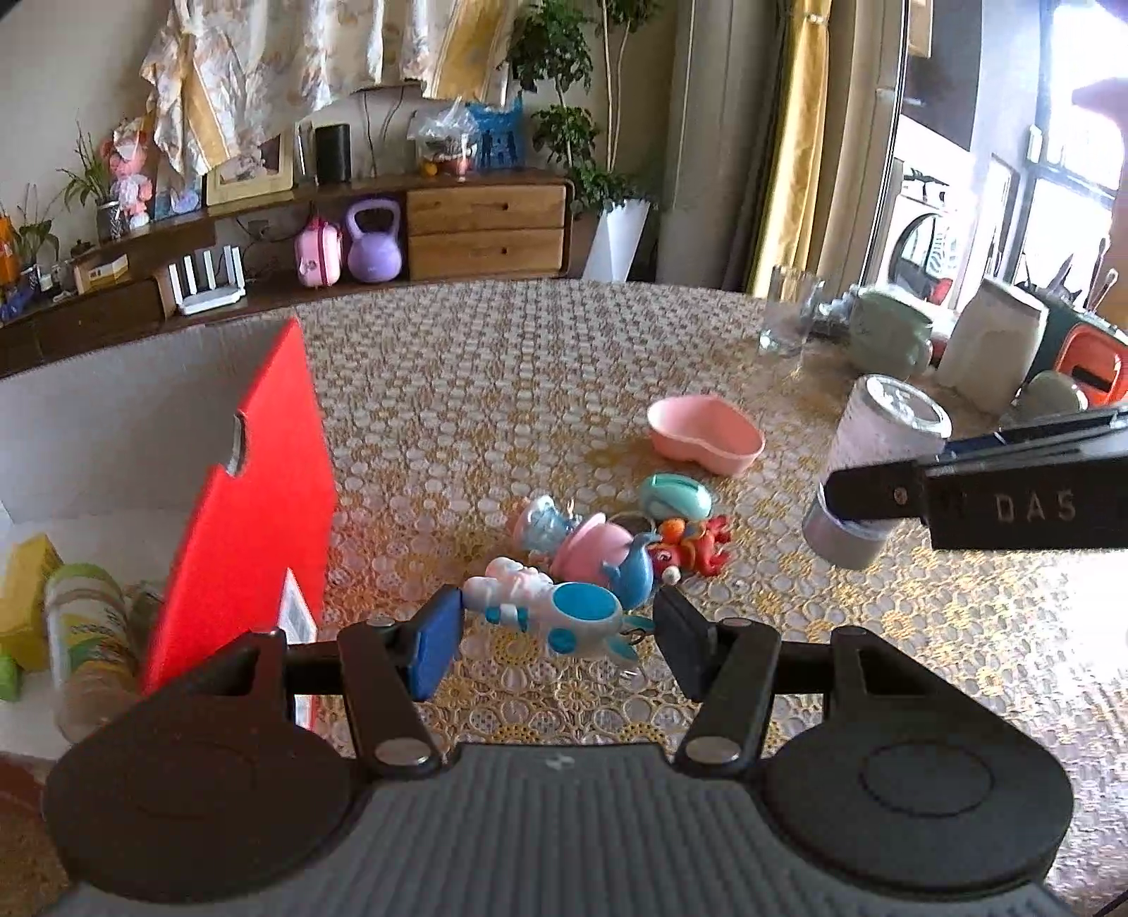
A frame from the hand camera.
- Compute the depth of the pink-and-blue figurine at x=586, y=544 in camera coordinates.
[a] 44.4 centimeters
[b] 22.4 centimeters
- [b] 22.4 centimeters
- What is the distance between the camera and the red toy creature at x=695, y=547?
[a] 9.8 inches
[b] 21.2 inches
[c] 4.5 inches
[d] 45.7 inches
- [a] 9.8 inches
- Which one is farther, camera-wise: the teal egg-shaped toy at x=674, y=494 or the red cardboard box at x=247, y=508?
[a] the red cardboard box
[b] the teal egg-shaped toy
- [b] the teal egg-shaped toy
